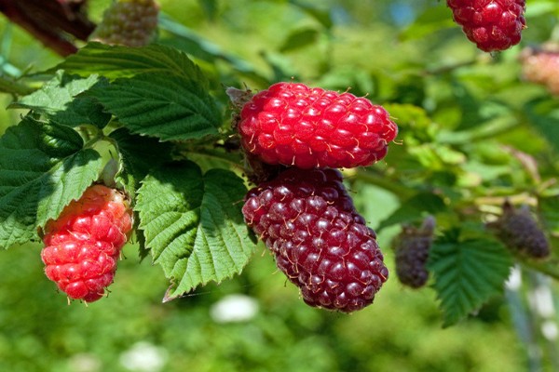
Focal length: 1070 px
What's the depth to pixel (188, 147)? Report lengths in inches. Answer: Approximately 11.0 inches.
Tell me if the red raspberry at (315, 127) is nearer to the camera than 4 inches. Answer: nope
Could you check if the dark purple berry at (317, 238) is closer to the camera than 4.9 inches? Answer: nope
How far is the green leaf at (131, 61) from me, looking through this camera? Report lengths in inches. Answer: Roughly 11.1 inches.
